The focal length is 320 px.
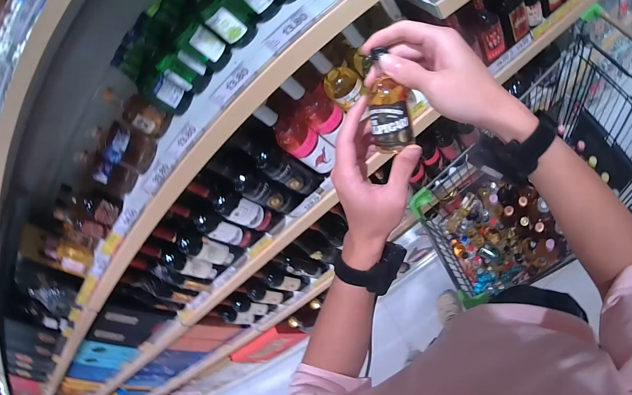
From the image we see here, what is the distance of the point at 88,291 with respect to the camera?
0.774 meters

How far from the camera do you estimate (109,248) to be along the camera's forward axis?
70.1 cm

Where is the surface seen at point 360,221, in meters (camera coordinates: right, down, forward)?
(0.045, 0.025, 0.330)

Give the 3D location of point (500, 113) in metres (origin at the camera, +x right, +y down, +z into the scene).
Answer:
(0.149, -0.069, 0.226)

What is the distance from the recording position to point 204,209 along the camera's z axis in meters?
0.783

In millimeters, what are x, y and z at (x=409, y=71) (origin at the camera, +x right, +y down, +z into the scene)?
(81, -112, 260)

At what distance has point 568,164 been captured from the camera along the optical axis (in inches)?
8.49

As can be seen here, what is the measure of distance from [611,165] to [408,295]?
118.4cm

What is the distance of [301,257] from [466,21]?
2.920ft

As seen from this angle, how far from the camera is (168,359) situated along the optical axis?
1472 mm

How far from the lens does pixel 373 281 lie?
374mm

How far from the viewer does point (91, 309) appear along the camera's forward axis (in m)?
0.839

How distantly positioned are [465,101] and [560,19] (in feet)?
2.692

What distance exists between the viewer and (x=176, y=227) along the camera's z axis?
795 mm

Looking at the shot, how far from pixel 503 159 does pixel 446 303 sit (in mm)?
1269

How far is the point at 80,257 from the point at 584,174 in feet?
4.166

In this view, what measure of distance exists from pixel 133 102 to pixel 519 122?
766 mm

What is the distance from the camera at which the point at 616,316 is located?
0.182 meters
